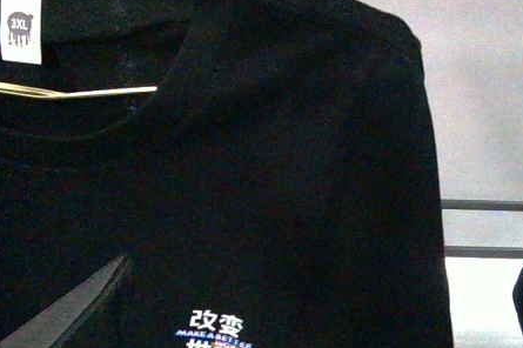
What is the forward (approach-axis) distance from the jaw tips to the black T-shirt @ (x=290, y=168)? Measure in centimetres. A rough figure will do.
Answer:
15 cm
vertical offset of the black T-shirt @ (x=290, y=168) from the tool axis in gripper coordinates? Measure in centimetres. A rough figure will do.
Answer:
5 cm down
